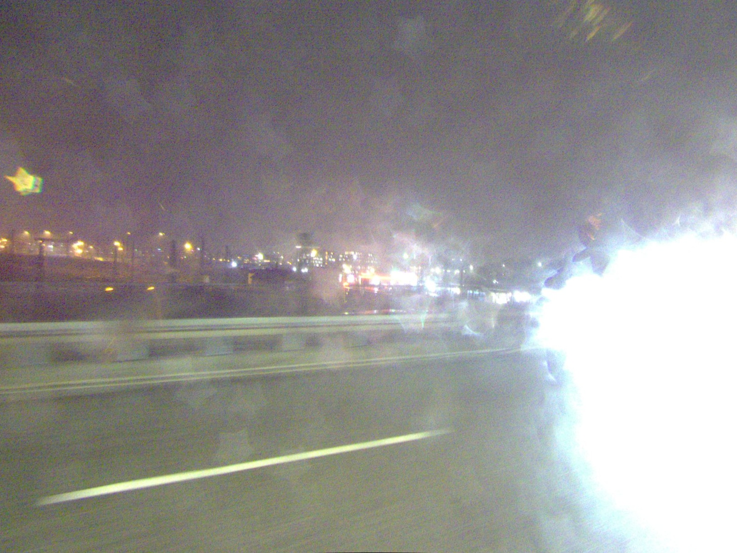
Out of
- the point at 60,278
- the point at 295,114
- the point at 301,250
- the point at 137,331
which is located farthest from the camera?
the point at 301,250

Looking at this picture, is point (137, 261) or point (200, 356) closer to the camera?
point (200, 356)

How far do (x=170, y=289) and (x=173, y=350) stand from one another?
2607 mm

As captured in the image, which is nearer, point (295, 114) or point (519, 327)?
point (295, 114)

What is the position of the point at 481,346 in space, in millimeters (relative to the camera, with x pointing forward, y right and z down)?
(9605, 2404, 1435)

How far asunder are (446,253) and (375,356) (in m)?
29.6

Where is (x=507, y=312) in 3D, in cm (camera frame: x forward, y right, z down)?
(1077, 333, 83)

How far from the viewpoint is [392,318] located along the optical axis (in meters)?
9.15

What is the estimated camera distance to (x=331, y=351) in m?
8.25

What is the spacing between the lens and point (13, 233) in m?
33.9

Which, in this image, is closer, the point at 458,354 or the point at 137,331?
the point at 137,331

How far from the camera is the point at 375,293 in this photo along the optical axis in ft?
40.7

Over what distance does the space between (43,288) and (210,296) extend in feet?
10.3

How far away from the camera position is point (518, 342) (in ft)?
32.8

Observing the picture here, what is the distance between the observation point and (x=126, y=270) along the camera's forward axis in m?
23.0

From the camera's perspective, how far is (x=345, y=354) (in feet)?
27.0

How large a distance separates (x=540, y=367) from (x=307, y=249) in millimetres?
16237

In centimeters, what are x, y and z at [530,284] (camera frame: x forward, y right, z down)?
(1559, 563, 27)

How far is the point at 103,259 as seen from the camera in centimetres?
2208

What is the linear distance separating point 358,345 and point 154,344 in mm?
3678

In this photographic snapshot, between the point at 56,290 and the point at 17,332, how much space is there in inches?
118

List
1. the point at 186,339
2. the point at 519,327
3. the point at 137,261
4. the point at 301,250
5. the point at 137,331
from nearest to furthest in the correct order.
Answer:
the point at 137,331 → the point at 186,339 → the point at 519,327 → the point at 301,250 → the point at 137,261

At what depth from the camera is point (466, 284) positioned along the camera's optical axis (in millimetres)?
14017
